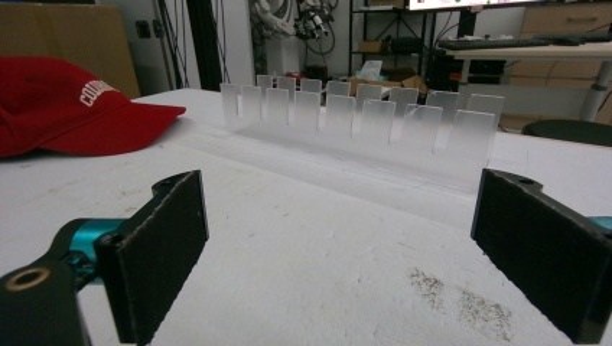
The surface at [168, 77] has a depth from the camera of 2127 mm.
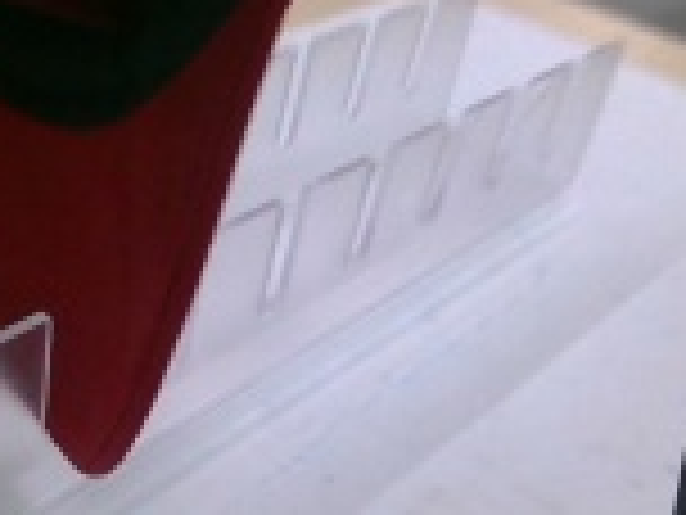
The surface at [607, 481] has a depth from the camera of 297 mm.
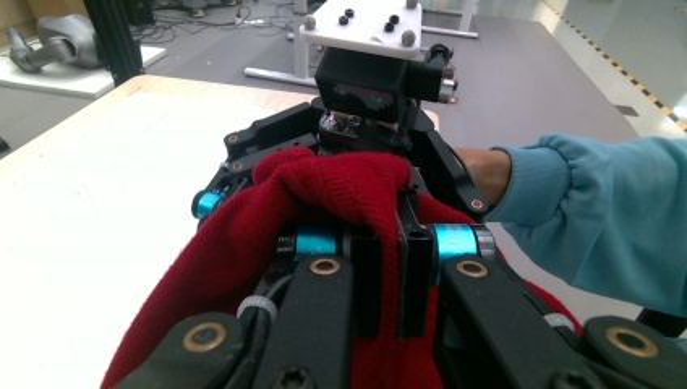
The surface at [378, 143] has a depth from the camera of 189 mm.
